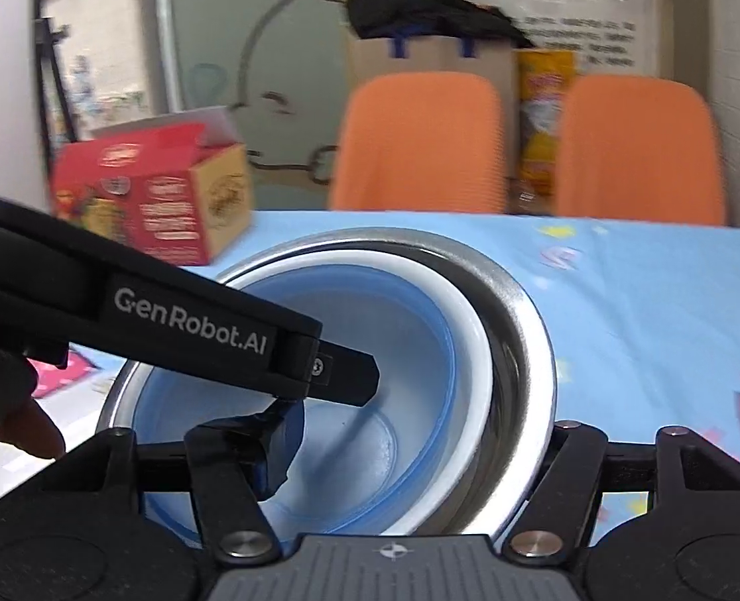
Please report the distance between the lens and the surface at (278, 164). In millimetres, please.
Roughly 1642 millimetres from the viewpoint.
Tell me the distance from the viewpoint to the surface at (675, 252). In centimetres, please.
Close to 43.9 centimetres.
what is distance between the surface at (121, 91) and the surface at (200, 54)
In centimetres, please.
They're about 41.9 centimetres apart.
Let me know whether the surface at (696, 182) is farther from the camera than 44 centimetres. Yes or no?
yes
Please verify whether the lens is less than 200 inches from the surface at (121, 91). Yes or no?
yes
